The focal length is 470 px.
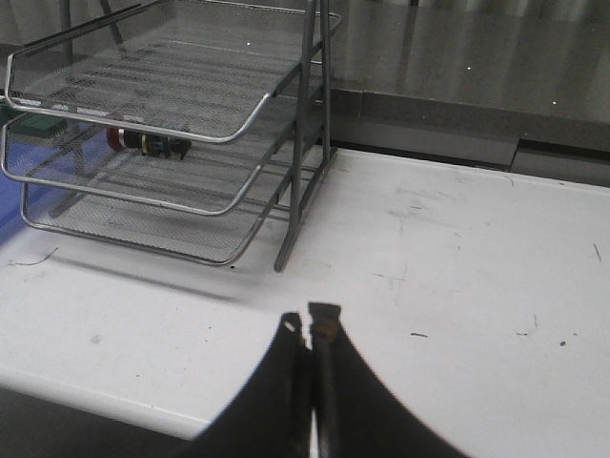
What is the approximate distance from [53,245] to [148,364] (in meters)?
0.207

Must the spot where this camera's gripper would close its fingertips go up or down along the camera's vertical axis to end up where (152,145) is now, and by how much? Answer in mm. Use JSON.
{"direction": "up", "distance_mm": 105}

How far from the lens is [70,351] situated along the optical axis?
1.315 feet

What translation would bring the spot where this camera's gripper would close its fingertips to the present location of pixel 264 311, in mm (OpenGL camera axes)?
(-39, -57, -332)

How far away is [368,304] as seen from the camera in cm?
46.1

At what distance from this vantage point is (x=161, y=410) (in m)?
0.361

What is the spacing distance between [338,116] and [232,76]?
0.227m

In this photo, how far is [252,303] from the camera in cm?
45.6

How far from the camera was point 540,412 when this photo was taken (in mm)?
374

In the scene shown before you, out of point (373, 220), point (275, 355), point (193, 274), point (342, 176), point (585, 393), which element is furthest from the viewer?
point (342, 176)

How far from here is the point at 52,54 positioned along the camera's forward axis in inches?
19.53

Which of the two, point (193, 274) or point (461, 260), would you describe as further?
point (461, 260)

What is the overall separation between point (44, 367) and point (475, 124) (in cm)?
57.8

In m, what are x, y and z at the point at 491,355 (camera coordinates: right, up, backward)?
(0.167, -0.121, -0.417)

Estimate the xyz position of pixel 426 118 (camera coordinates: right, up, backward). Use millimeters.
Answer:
(175, 140, -664)

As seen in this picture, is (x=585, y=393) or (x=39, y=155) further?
(x=39, y=155)

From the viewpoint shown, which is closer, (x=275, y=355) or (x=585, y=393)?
(x=275, y=355)

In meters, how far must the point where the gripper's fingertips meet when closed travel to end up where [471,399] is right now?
0.318

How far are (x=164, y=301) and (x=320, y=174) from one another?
0.902 feet

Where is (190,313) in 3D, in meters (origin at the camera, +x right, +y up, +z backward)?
(-0.105, -0.089, -0.441)

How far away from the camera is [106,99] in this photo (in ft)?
1.494

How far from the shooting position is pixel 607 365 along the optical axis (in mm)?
413

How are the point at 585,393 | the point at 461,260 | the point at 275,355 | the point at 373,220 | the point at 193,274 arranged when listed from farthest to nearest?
1. the point at 373,220
2. the point at 461,260
3. the point at 193,274
4. the point at 585,393
5. the point at 275,355

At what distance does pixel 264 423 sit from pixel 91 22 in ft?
1.945

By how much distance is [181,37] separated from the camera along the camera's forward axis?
0.644m

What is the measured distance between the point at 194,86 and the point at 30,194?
8.23 inches

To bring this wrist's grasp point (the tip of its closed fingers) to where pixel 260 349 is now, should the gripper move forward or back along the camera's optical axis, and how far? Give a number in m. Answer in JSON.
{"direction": "forward", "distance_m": 0.295}
